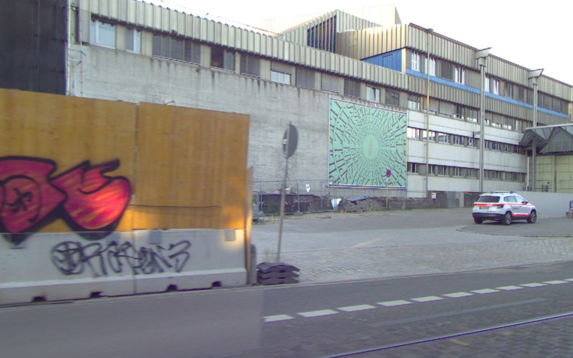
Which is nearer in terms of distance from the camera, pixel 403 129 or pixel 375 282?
pixel 375 282

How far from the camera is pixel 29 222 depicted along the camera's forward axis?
7079 mm

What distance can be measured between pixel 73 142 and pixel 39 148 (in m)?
0.48

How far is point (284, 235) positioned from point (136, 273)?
822 cm

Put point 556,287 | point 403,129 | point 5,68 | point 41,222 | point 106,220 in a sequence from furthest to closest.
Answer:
point 403,129, point 5,68, point 556,287, point 106,220, point 41,222

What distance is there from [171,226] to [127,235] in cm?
75

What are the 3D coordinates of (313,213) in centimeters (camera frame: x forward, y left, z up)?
(2644, -146, -181)

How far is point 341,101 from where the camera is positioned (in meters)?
37.3

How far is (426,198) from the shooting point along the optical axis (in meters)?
40.2

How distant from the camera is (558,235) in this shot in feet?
59.9

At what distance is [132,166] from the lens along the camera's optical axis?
25.8ft

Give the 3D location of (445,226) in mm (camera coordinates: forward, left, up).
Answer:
(22107, -7218, -2079)

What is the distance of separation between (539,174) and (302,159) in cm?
3505

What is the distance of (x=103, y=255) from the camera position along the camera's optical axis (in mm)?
7643

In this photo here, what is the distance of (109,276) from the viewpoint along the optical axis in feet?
25.0

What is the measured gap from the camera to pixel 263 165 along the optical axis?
32.6m

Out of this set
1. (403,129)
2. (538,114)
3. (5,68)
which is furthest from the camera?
(538,114)

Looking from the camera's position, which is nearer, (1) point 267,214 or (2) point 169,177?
(2) point 169,177

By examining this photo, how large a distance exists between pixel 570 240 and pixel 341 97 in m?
22.5

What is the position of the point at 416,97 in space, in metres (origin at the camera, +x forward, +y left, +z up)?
(44.35, -11.80, 7.07)

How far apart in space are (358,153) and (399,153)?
516 cm

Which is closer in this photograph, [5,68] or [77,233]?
[77,233]

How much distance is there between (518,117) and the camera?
57539 millimetres
